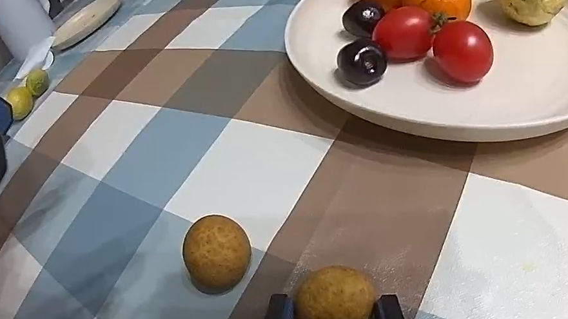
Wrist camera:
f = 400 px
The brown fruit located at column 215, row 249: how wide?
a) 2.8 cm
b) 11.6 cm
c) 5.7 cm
a) 2.8 cm
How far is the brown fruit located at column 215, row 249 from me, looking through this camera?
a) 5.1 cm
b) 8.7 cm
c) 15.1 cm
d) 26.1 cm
c) 15.1 cm
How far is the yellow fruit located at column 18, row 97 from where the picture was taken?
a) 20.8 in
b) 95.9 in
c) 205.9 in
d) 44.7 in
a) 20.8 in
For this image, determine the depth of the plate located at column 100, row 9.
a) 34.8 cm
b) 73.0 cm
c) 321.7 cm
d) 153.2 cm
b) 73.0 cm
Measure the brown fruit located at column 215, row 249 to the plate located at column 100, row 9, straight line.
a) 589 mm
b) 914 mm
b) 914 mm
